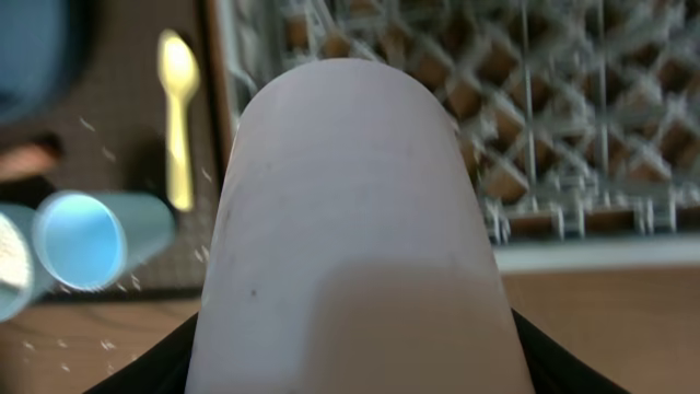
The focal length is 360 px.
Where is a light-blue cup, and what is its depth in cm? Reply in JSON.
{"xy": [101, 231], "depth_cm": 31.0}
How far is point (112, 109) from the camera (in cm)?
35.3
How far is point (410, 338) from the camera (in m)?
0.060
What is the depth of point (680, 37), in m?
0.261
